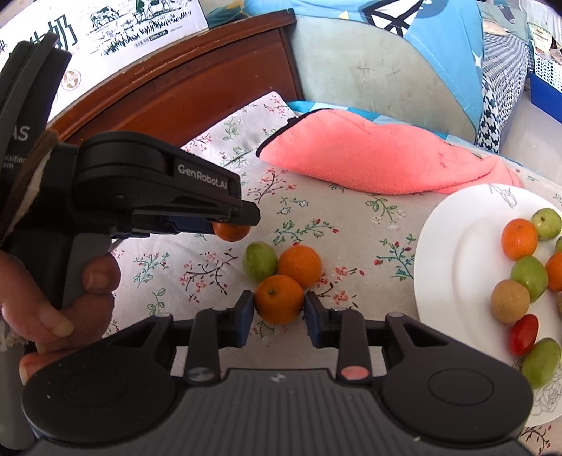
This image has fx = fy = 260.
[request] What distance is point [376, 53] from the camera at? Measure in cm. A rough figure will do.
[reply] 28 centimeters
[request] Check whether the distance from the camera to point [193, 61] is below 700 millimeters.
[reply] Yes
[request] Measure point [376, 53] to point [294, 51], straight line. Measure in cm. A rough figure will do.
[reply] 17 centimeters
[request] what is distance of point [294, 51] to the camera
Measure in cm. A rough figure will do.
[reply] 38 centimeters
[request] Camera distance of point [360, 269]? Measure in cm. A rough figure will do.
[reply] 18 centimeters
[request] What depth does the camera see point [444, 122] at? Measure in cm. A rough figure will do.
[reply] 27 centimeters
